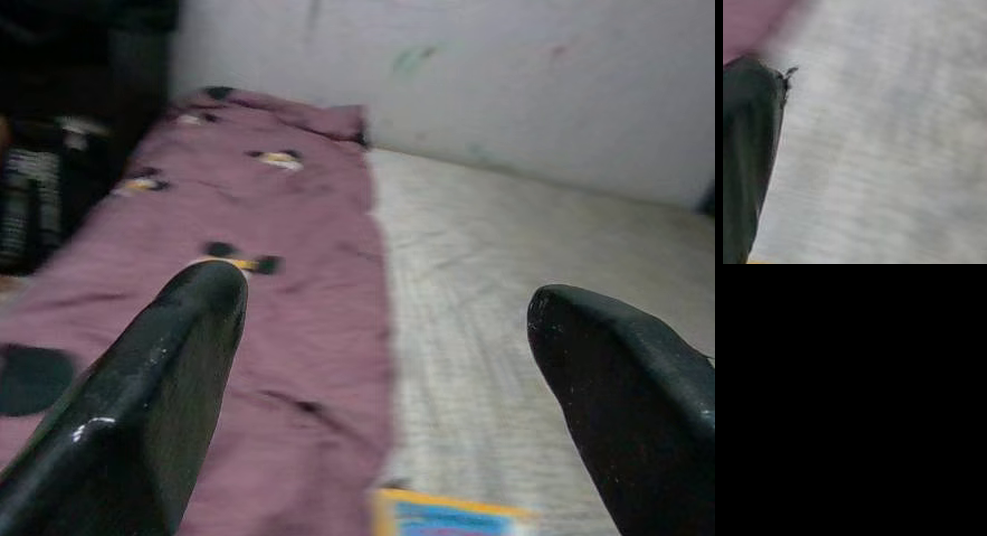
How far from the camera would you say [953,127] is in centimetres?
58.5

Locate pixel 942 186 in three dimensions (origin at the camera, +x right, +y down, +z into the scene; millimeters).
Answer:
(90, 55, 528)

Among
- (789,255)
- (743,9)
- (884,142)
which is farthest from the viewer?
(743,9)

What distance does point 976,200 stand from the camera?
52.1 cm

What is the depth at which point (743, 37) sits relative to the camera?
1.968ft

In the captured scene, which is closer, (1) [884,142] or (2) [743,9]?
(1) [884,142]

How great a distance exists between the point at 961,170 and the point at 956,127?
61mm

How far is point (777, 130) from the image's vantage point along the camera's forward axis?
0.103 m

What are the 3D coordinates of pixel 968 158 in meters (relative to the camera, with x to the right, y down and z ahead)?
(0.124, 0.029, 0.556)

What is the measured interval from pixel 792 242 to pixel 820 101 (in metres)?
0.174

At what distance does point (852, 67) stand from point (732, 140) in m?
0.561

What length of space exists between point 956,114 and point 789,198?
21.9cm

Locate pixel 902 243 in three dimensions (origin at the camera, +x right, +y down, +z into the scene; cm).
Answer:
(4.4, 10.1, 48.2)

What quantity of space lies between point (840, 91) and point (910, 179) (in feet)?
0.462

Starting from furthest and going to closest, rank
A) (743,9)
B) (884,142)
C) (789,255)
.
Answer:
1. (743,9)
2. (884,142)
3. (789,255)

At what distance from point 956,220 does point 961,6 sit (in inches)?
14.83

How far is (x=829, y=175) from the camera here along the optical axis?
523mm

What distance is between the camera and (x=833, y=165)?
53.2 cm

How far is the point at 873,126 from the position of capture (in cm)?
57.1

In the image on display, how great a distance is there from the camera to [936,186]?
20.76 inches

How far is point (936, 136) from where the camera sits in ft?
1.879

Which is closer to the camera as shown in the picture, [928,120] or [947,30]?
[928,120]

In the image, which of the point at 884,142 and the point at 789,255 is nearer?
the point at 789,255
